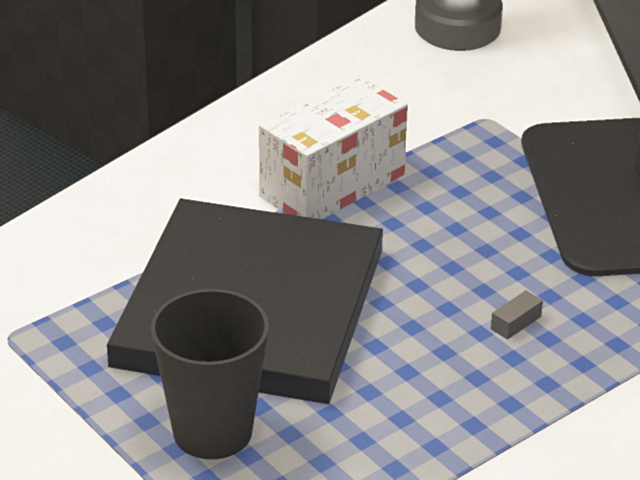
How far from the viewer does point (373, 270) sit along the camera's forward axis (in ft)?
5.250

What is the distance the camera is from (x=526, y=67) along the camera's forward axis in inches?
73.72

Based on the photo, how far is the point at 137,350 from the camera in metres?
1.491

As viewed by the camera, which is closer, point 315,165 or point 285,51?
point 315,165

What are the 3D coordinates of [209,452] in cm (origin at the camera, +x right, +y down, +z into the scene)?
(-8.2, 15.7, 142.4)

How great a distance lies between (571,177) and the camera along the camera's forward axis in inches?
67.16

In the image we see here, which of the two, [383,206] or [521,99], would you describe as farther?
[521,99]

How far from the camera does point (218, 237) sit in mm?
1604

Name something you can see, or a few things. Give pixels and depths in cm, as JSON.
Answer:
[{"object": "block", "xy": [516, 314], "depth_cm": 154.2}, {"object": "box", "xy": [270, 269], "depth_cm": 157.1}]

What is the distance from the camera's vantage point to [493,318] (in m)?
1.545

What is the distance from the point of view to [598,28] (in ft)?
6.340

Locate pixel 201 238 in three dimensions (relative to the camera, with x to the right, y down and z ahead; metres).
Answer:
(-0.098, -0.001, 1.603)

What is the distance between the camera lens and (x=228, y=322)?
1433 mm

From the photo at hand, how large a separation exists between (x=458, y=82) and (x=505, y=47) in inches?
3.22

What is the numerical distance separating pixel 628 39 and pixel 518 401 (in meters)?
0.372

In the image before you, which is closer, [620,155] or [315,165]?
[315,165]

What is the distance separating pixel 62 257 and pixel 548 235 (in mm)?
414

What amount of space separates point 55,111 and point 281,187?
1.525 m
